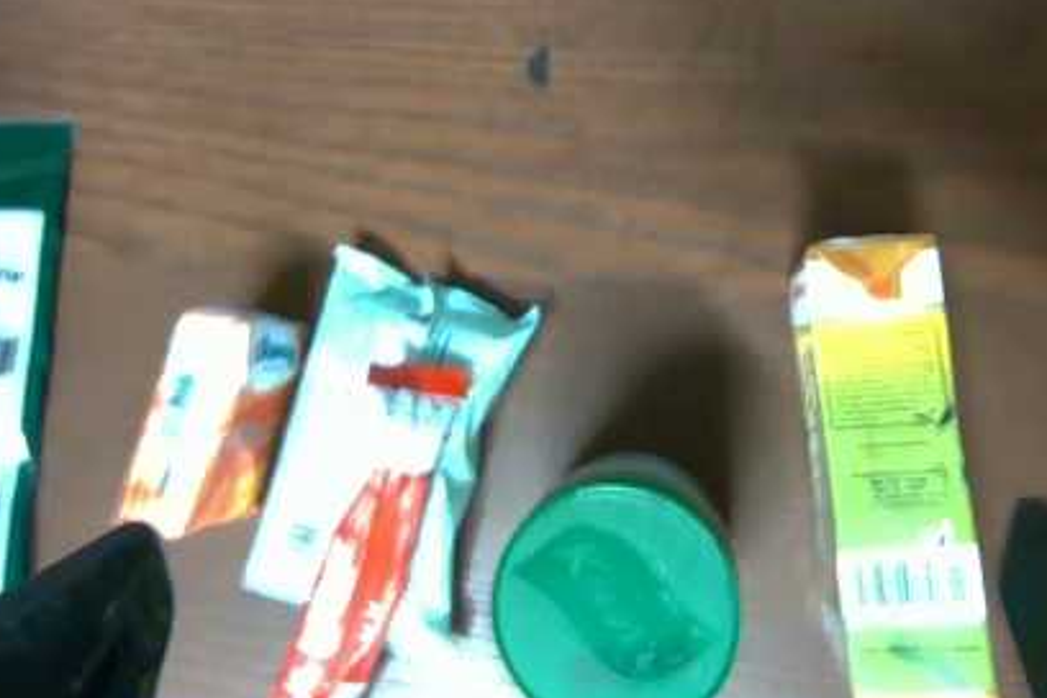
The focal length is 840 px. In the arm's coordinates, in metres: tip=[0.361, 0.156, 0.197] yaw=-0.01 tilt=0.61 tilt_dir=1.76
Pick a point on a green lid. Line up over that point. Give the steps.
Green lid: pixel (617, 606)
Going straight down, the gripper lands at: (632, 490)
Gap right in the picture ≈ -0.004 m
Gap up in the picture ≈ -0.029 m
Picture right, in the arm's axes = (cos(yaw), sin(yaw)) = (cos(-0.01), sin(-0.01)) = (1.000, -0.010)
Picture up, in the arm's axes = (-sin(yaw), cos(yaw)) = (0.010, 1.000)
Move = gap right × picture right + gap up × picture up = -0.004 × (1.000, -0.010) + (-0.029) × (0.010, 1.000) = (-0.004, -0.029) m
Target = tip + move = (0.361, 0.156) + (-0.004, -0.029) = (0.357, 0.127) m
Distance to move = √((-0.004)² + (-0.029)²) = 0.029 m
Lined up before the move (within 0.02 m)? 0.029 ≥ 0.02, so no
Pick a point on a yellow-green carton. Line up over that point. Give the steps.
Yellow-green carton: pixel (881, 460)
Going straight down, the gripper lands at: (632, 490)
Gap right in the picture ≈ 0.069 m
Gap up in the picture ≈ 0.008 m
Picture right, in the arm's axes = (cos(yaw), sin(yaw)) = (cos(-0.01), sin(-0.01)) = (1.000, -0.010)
Picture up, in the arm's axes = (-sin(yaw), cos(yaw)) = (0.010, 1.000)
Move = gap right × picture right + gap up × picture up = 0.069 × (1.000, -0.010) + 0.008 × (0.010, 1.000) = (0.069, 0.007) m
Target = tip + move = (0.361, 0.156) + (0.069, 0.007) = (0.430, 0.163) m
Distance to move = √(0.069² + 0.007²) = 0.069 m
Lined up before the move (within 0.02 m)? 0.069 ≥ 0.02, so no
